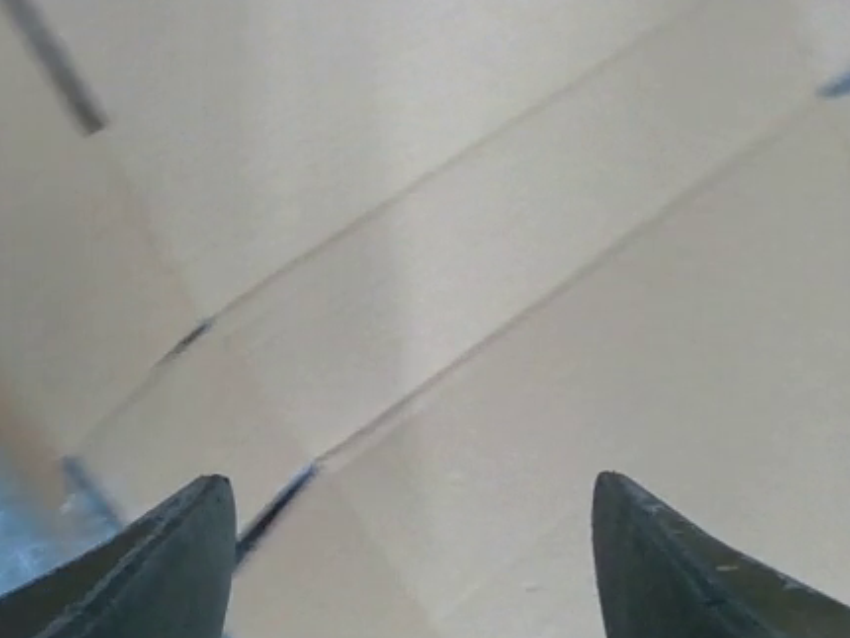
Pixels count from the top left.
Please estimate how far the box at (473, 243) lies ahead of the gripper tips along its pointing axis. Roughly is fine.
14 centimetres

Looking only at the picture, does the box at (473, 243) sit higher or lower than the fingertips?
higher

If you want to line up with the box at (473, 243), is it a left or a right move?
right

